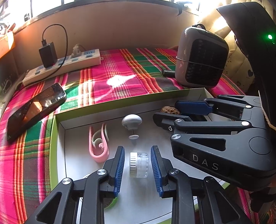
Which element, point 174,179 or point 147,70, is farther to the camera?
point 147,70

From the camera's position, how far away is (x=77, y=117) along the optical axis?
140 mm

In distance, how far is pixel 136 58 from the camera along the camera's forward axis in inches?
12.93

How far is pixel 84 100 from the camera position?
0.632 feet

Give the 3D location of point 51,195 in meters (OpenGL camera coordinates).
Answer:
(-0.055, -0.052, -0.045)

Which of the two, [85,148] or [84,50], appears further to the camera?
[84,50]

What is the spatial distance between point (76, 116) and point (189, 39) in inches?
8.80

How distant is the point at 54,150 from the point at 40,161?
2.16 inches

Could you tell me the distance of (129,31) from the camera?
1.216 feet

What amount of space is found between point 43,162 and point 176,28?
0.583 meters

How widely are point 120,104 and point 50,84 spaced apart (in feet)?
0.719

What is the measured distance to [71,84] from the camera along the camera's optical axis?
225 mm

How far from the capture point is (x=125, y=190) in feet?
0.346

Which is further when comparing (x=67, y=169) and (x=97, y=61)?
(x=97, y=61)

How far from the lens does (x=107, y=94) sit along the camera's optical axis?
20.7 cm

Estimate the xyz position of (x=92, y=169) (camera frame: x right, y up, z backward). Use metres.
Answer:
(-0.054, -0.066, -0.118)

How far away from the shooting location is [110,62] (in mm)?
303
